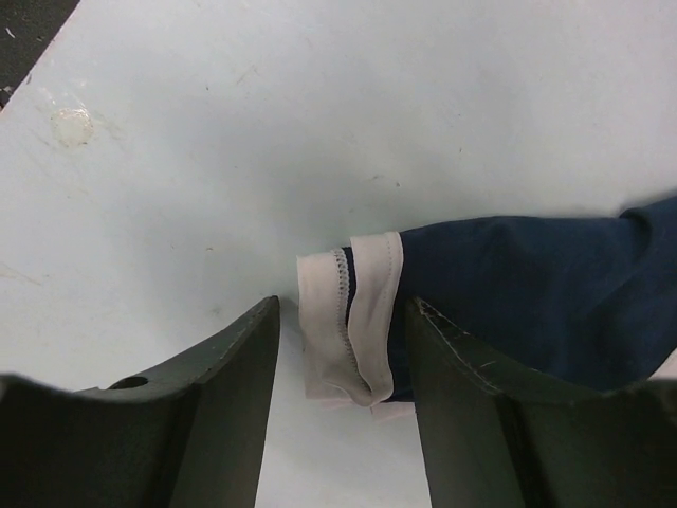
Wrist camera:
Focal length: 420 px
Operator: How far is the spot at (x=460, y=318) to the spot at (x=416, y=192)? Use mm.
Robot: 47 mm
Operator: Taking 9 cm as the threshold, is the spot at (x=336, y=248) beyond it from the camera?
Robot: yes
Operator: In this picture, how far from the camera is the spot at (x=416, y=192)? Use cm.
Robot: 14.7 cm
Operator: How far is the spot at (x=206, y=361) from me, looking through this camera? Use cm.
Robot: 8.7 cm
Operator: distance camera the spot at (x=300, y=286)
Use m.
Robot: 0.138 m
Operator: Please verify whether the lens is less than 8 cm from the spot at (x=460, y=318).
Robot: no
